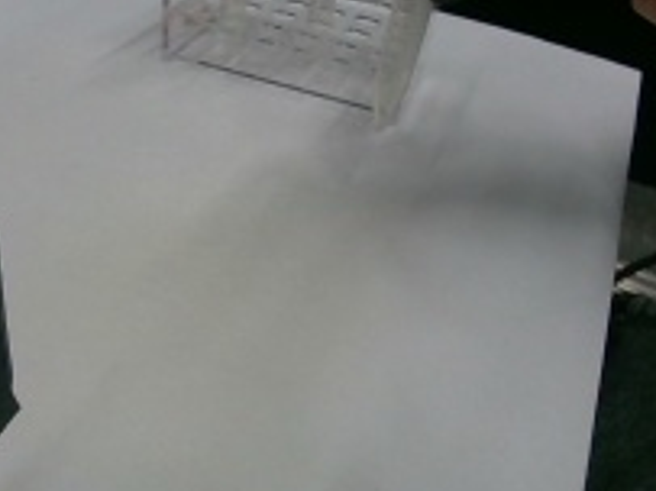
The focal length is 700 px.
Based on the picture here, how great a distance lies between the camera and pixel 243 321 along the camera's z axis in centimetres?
27.4

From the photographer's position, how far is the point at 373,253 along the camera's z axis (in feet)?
1.05

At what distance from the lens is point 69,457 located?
0.22 metres

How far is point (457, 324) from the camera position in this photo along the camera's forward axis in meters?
0.29

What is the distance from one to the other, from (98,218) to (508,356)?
184 mm

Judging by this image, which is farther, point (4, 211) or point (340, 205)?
point (340, 205)

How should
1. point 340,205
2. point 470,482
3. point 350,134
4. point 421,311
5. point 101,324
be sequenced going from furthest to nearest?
point 350,134
point 340,205
point 421,311
point 101,324
point 470,482

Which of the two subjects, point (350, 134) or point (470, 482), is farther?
point (350, 134)

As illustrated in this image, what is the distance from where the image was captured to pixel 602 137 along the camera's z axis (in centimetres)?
44.0

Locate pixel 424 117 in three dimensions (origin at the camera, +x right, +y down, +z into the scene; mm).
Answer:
(58, -77, 428)

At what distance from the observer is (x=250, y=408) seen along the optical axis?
9.57 inches

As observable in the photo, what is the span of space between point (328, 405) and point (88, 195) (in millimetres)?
154

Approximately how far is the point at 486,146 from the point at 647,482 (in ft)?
0.64

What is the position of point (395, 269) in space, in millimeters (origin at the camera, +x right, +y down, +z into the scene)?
(29, 11, 313)

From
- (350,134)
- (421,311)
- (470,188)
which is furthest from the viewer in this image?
(350,134)

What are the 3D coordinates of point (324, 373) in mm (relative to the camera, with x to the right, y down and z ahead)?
(-2, 47, 260)

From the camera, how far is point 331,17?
0.39 metres

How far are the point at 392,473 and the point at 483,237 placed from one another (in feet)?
0.47

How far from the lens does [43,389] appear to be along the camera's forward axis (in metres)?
0.23

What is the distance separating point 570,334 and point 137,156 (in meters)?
0.22

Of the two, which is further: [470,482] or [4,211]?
[4,211]

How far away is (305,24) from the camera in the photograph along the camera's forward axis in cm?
39.7

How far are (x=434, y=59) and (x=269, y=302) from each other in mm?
277
